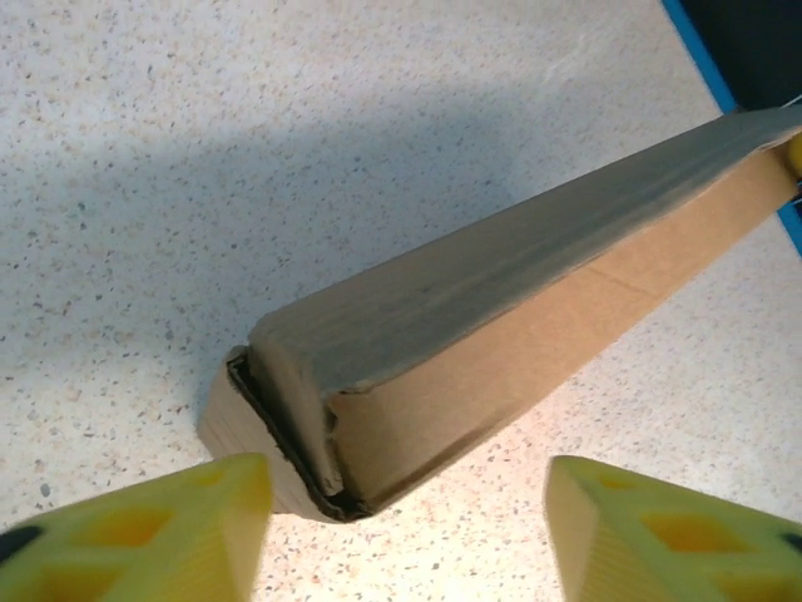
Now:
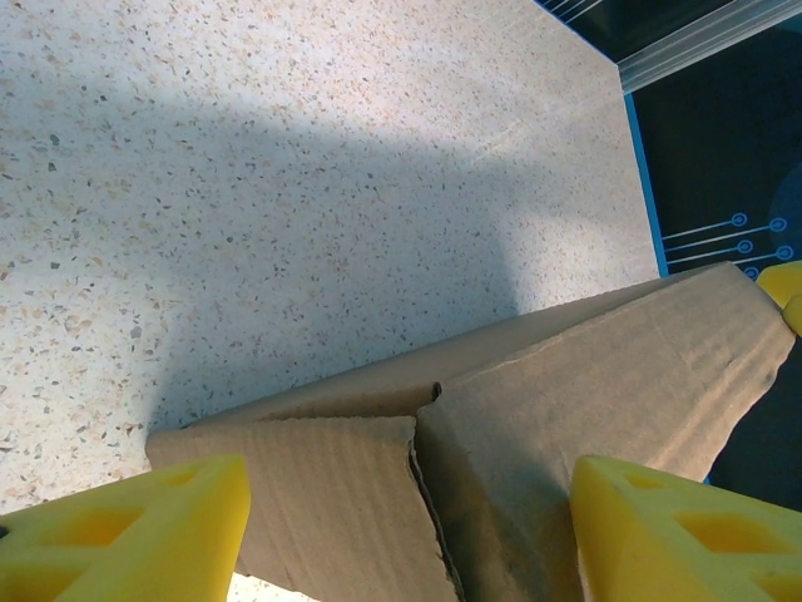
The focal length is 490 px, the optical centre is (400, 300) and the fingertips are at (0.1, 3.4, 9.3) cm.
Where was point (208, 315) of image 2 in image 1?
[226, 310]
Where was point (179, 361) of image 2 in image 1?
[209, 352]
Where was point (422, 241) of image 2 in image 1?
[425, 203]
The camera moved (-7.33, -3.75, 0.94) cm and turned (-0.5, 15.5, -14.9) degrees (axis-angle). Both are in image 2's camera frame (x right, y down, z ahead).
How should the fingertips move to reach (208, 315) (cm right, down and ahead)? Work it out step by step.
Match in image 1: (226, 310)
Lens distortion: small
With the camera's turn undone = (226, 310) rotated by (0.5, -15.5, 14.9) degrees = (62, 236)
Disparity in x = 62 - 208 = -146 px
Pixels from centre = 62 - 400 = -338 px
Depth = (focal length · move right - pixels from centre · move ahead) / disparity = (490 · (-7.33) - (-338) · 0.94) / (-146) = (-3591.7 - (-317.72)) / (-146) = -3273.98 / (-146) = 22.4 cm
Right of the camera = (x - centre x) · depth / focal length = (208 - 400) · 22.4 / 490 = -8.8 cm
Down from the camera = (y - centre y) · depth / focal length = (315 - 300) · 22.4 / 490 = 0.7 cm
Offset = (right, down, depth) - fingertips = (-8.8, 0.7, 22.4) - (0.1, 3.4, 9.3) = (-8.9, -2.7, 13.1) cm
Between the fingers? no
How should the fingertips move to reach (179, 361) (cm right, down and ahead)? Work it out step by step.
Match in image 1: (209, 352)
Lens distortion: small
With the camera's turn undone = (209, 352) rotated by (0.5, -15.5, 14.9) degrees = (27, 278)
Disparity in x = 27 - 179 = -152 px
Pixels from centre = 27 - 400 = -373 px
Depth = (focal length · move right - pixels from centre · move ahead) / disparity = (490 · (-7.33) - (-373) · 0.94) / (-152) = (-3591.7 - (-350.62)) / (-152) = -3241.08 / (-152) = 21.3 cm
Right of the camera = (x - centre x) · depth / focal length = (179 - 400) · 21.3 / 490 = -9.6 cm
Down from the camera = (y - centre y) · depth / focal length = (361 - 300) · 21.3 / 490 = 2.7 cm
Offset = (right, down, depth) - fingertips = (-9.6, 2.7, 21.3) - (0.1, 3.4, 9.3) = (-9.7, -0.7, 12.0) cm
Between the fingers? no
